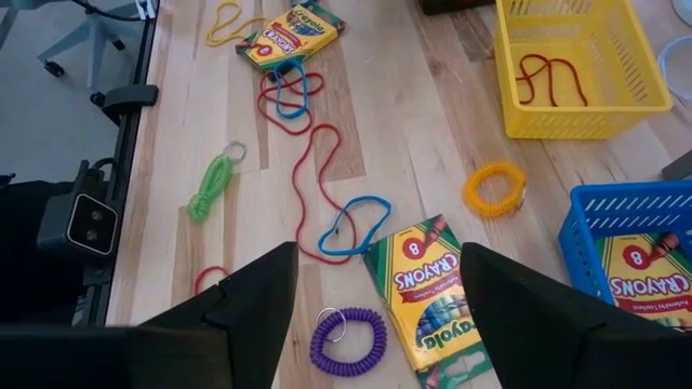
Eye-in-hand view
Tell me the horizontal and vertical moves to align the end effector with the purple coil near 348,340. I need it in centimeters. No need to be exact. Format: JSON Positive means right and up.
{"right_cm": -1, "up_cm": -14}

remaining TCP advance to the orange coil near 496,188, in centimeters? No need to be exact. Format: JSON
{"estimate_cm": 19}

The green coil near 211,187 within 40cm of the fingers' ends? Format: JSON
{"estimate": true}

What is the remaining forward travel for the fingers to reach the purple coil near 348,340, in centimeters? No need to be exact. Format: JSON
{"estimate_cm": 11}

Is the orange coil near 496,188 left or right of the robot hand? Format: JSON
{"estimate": "right"}

